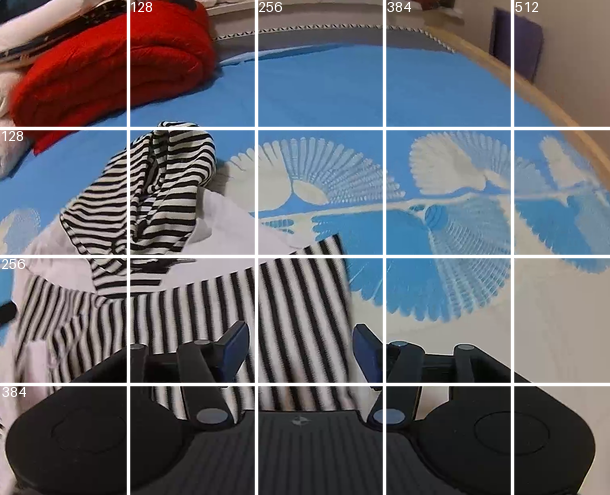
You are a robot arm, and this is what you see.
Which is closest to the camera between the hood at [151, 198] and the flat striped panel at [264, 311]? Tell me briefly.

The flat striped panel is closest.

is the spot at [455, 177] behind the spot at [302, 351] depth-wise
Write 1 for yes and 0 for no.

1

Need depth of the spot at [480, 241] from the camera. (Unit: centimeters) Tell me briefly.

32.7 cm or so.

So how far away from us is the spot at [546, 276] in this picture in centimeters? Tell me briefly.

29.1 cm.

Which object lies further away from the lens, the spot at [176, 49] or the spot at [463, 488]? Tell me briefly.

The spot at [176, 49] is the farther one.

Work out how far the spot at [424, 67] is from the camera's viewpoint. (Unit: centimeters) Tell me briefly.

65.6 cm.

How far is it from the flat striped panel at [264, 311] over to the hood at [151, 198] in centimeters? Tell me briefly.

I get 24.6 cm.

